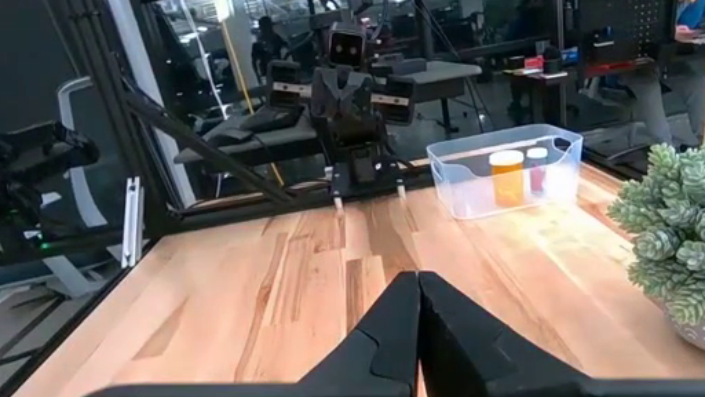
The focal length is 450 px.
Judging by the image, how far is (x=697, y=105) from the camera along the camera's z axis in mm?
2707

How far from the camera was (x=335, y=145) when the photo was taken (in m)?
0.757

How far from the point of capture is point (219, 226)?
74.9 cm

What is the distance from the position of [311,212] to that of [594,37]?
1986mm

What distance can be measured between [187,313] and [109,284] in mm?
182

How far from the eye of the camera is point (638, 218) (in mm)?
293

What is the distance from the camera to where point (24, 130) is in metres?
0.769

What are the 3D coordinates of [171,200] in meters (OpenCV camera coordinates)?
(-0.306, 0.004, 0.775)

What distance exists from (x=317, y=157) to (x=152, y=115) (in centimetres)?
47.2

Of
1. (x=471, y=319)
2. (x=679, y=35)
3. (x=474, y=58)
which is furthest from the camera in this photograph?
(x=474, y=58)

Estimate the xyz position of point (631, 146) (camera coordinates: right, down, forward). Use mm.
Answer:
(1996, -371, 3068)

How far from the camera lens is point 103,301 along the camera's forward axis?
1.839 ft

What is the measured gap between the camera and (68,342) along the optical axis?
48.4 cm

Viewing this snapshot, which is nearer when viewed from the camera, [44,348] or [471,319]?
[471,319]

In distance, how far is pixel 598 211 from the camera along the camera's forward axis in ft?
1.745

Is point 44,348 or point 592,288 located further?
point 44,348

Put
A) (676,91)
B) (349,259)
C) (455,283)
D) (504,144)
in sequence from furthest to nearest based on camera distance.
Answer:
1. (676,91)
2. (504,144)
3. (349,259)
4. (455,283)

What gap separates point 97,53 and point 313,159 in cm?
53.5

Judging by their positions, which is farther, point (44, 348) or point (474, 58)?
point (474, 58)

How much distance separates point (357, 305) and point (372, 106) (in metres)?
0.280

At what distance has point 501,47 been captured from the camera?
3523 mm

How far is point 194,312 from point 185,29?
361.3 cm

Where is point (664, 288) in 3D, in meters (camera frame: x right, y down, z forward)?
(0.200, 0.058, 0.271)
